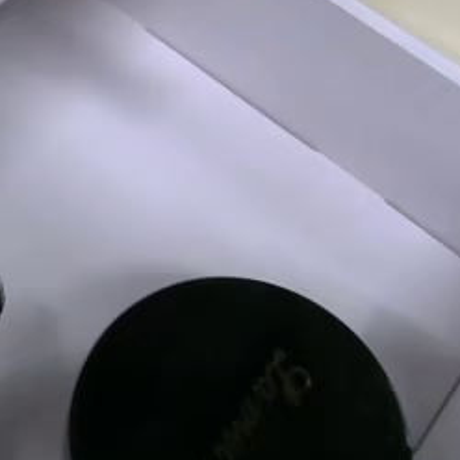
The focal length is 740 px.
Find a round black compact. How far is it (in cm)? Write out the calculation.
Location: (240, 457)
Edge pixels: (69, 453), (408, 453)
Apparent size = 408 - 69 = 339 px
Physical size ~ 4.1 cm
Distance = focal length * physical size / apparent size = 740 * 4.1 / 339 = 8.9 cm
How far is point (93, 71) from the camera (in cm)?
17.2
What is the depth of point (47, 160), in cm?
15.6
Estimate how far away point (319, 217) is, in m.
0.164
